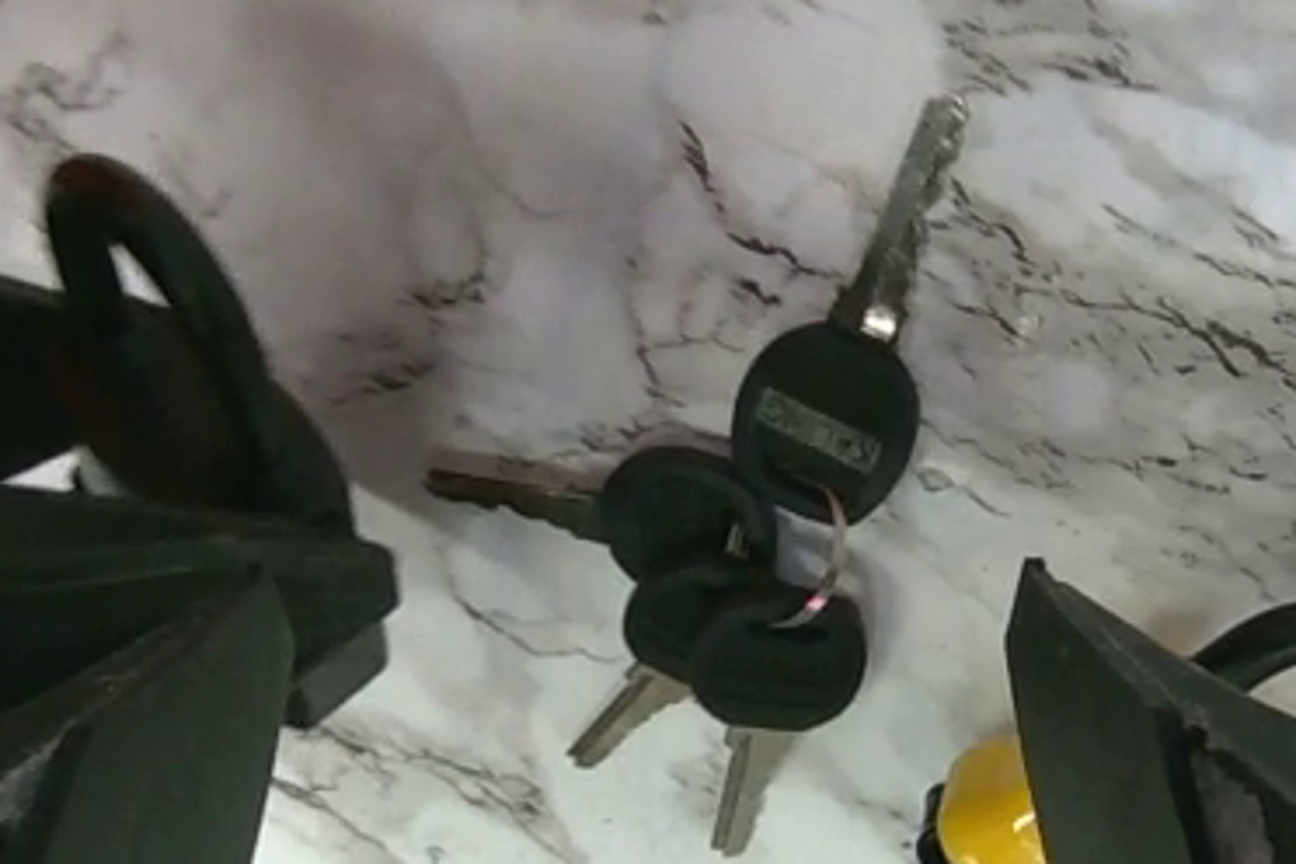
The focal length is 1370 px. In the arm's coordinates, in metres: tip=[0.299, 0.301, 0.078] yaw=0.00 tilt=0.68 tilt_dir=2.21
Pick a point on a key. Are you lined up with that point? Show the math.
Key: at (827, 395)
Where the gripper would land, going straight down: (830, 450)
Gap right in the picture ≈ -0.001 m
Gap up in the picture ≈ 0.008 m
Picture right, in the arm's axes = (cos(yaw), sin(yaw)) = (cos(0.00), sin(0.00)) = (1.000, 0.000)
Picture up, in the arm's axes = (-sin(yaw), cos(yaw)) = (0.000, 1.000)
Move = gap right × picture right + gap up × picture up = -0.001 × (1.000, 0.000) + 0.008 × (0.000, 1.000) = (-0.001, 0.008) m
New position = tip + move = (0.299, 0.301) + (-0.001, 0.008) = (0.298, 0.309) m
Distance to move = √((-0.001)² + 0.008²) = 0.008 m
Lined up (within 0.02 m)? 0.008 < 0.02, so yes
